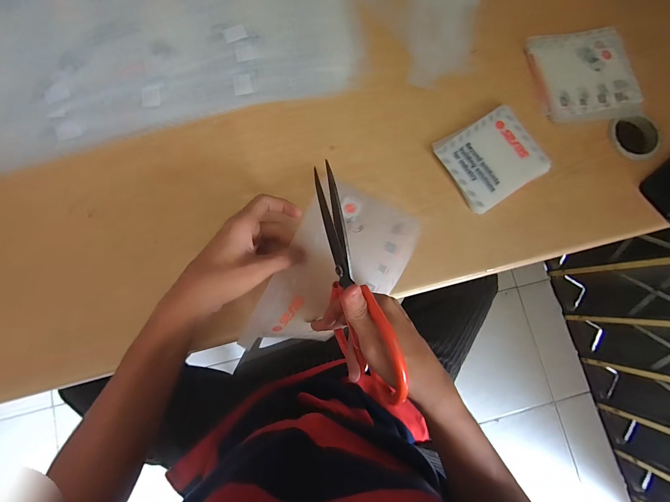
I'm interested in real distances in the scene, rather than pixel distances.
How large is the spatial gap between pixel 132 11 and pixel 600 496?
1736 millimetres

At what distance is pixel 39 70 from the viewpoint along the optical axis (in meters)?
0.372

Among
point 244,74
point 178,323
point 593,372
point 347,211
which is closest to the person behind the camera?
point 178,323

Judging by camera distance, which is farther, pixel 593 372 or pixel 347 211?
pixel 593 372

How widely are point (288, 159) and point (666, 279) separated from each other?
3.284 ft

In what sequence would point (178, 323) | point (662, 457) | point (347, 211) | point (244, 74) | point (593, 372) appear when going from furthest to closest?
point (593, 372)
point (662, 457)
point (244, 74)
point (347, 211)
point (178, 323)

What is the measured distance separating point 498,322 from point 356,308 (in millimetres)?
1068

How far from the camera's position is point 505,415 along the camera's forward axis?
1110 millimetres

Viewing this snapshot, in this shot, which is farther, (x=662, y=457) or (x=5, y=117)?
(x=662, y=457)

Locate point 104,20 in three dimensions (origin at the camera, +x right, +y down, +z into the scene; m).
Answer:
(-0.285, -0.285, 0.387)

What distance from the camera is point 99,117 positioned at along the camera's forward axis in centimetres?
37.5

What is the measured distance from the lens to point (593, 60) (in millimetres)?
399

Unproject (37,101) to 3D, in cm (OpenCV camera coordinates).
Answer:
(-35.2, -17.6, 37.1)

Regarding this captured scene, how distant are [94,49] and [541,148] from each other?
565 mm

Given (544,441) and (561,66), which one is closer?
(561,66)

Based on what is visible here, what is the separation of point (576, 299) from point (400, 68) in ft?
3.766

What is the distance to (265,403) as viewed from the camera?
0.441 m

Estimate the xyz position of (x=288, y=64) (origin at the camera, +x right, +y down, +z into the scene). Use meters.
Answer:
(-0.058, -0.233, 0.391)

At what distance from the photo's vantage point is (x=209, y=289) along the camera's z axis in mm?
263

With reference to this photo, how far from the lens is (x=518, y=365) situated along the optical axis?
1116 millimetres

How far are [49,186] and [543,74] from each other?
0.615 metres

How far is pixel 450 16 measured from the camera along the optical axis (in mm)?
408

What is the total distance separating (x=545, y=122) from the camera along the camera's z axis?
397mm
